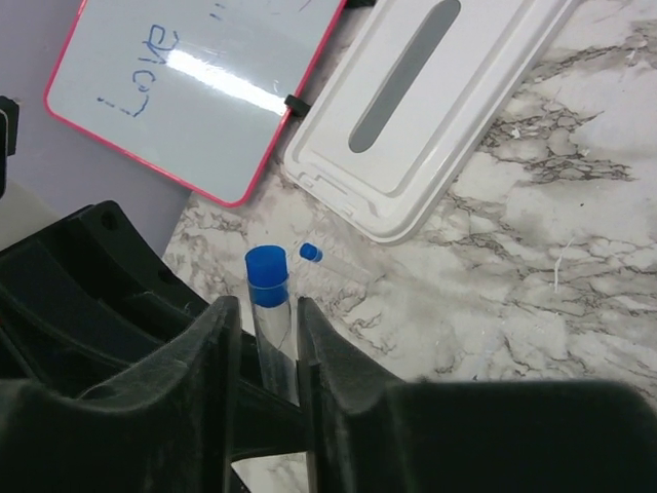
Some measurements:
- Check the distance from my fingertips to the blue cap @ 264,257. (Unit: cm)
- 2.0 cm
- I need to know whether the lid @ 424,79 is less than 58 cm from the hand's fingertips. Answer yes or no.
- yes
